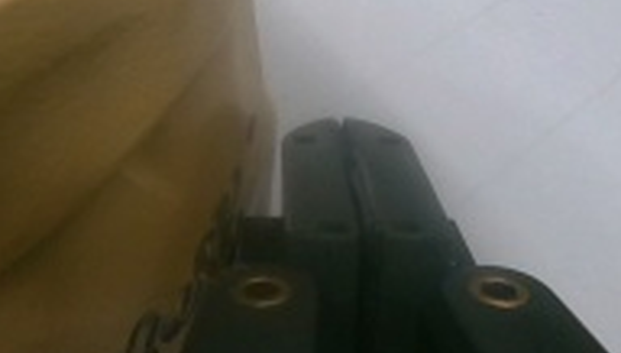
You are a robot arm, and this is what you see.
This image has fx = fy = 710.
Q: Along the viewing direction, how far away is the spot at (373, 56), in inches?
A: 5.8
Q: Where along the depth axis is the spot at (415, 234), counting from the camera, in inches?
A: 3.2
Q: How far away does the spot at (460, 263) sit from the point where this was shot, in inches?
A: 3.2
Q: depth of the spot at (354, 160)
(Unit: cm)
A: 9.9
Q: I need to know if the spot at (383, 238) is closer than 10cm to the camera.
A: yep
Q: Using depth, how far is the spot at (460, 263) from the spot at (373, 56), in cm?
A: 7.6
